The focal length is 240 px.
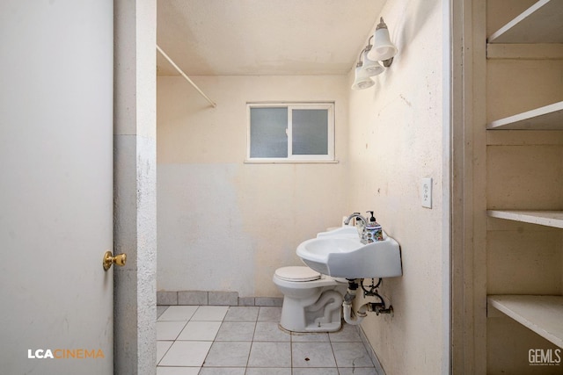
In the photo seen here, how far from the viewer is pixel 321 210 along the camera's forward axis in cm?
247

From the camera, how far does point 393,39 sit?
1.36 meters

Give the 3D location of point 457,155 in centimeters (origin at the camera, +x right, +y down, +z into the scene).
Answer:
(59, -11, 81)

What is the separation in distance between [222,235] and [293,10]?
1.98m

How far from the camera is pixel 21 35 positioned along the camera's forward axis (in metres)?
0.57

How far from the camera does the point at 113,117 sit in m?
0.93

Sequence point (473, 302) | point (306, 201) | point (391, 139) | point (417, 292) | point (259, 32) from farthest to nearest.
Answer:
point (306, 201)
point (259, 32)
point (391, 139)
point (417, 292)
point (473, 302)

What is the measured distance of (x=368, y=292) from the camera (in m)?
1.48

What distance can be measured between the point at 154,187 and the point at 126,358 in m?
0.67

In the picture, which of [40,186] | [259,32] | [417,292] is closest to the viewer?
[40,186]

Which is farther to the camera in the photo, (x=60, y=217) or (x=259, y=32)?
(x=259, y=32)

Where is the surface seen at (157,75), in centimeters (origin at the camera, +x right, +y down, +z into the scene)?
(-125, -113, 248)

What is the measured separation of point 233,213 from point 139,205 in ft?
5.05

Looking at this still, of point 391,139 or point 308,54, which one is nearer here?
point 391,139

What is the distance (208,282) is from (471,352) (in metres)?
2.20

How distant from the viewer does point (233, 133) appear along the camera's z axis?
248 cm

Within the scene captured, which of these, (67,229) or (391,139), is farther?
(391,139)

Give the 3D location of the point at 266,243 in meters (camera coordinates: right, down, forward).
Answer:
(-0.16, 0.57, 2.47)

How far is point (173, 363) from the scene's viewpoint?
1.68 m

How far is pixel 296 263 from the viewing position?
2461 mm

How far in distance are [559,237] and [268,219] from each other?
1.98 m

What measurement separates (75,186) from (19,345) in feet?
1.32

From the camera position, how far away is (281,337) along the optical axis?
1.94m
